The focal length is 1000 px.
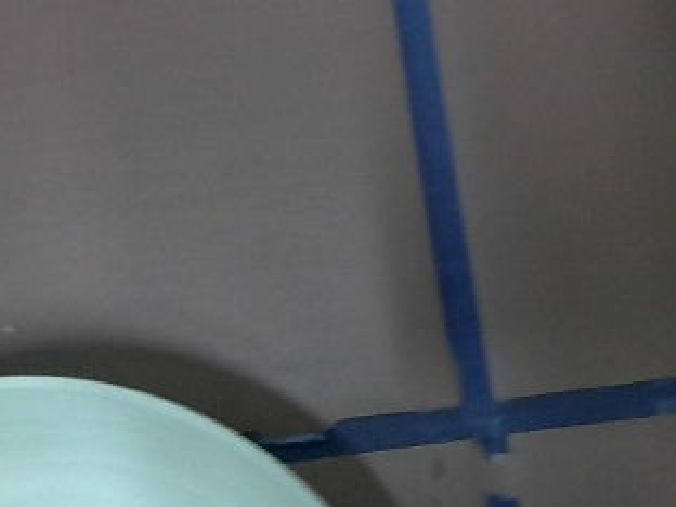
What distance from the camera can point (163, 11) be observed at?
0.941 ft

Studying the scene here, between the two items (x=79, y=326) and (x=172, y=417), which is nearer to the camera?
(x=172, y=417)

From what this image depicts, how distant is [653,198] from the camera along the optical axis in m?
0.273

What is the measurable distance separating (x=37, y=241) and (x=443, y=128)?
0.390 ft

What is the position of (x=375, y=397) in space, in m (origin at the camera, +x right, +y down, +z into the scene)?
(0.011, 0.041, 0.284)

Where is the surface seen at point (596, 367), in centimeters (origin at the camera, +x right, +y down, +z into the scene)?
(7.2, 3.2, 27.7)

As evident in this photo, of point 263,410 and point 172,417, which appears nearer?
point 172,417

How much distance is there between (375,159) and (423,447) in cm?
8.2

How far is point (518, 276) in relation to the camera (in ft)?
0.913

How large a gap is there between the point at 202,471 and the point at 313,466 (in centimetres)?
3.1

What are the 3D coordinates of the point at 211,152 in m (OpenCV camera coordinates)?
(-0.035, -0.028, 0.287)

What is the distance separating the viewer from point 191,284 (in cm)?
28.9

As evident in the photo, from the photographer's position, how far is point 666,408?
10.81 inches

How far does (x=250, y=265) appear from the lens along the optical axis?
0.287 m

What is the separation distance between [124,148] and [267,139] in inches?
1.59

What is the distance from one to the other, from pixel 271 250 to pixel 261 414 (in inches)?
1.84

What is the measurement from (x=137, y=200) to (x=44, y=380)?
56 millimetres

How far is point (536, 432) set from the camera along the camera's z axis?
279 millimetres

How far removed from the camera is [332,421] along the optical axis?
0.937 ft

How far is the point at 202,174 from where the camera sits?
287mm
